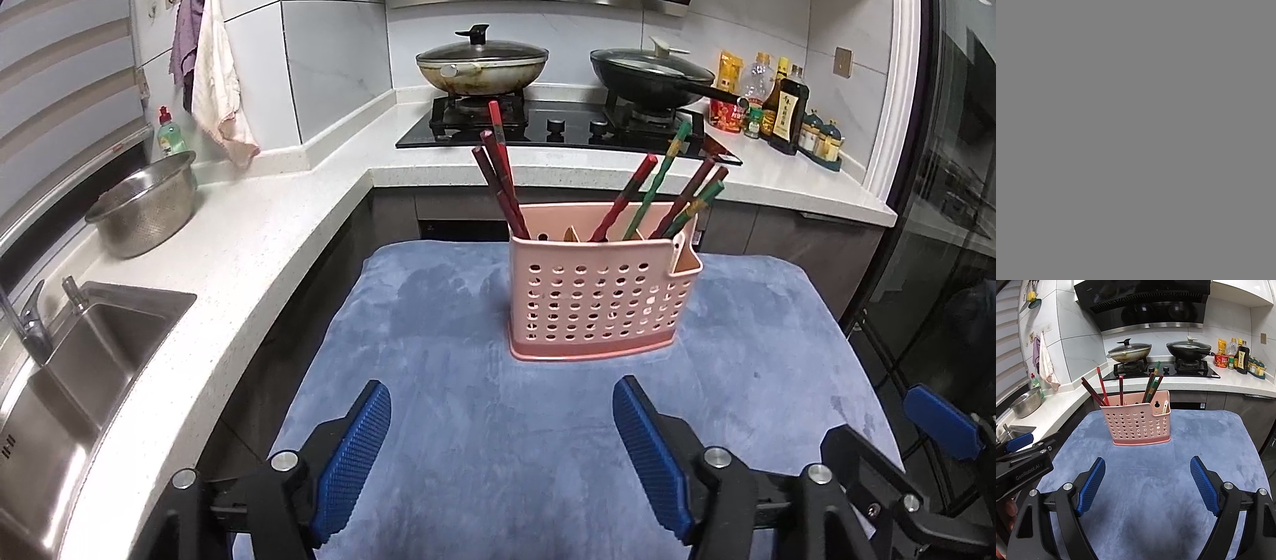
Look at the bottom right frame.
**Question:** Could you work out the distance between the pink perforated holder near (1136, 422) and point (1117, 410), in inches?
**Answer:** Somewhere around 2.4 in.

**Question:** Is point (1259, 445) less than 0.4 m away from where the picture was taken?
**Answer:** No

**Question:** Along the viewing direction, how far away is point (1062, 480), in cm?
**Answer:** Somewhere near 33.6 cm.

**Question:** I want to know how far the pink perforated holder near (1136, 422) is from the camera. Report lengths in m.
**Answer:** The depth is 0.365 m.

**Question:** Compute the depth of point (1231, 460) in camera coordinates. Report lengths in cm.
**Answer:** Point (1231, 460) sits about 29.6 cm away.

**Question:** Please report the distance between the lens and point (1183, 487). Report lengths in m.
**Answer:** Point (1183, 487) sits about 0.275 m away.

